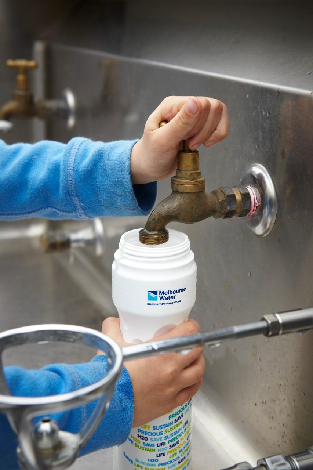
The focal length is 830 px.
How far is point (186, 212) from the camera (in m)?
0.72
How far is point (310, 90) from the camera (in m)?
0.69
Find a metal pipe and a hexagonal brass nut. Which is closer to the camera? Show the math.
Metal pipe: at (195, 340), depth ~ 58.5 cm
Hexagonal brass nut: at (229, 202), depth ~ 74.8 cm
Depths: 58.5 < 74.8
Closer to the camera: metal pipe
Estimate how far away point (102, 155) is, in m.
0.86
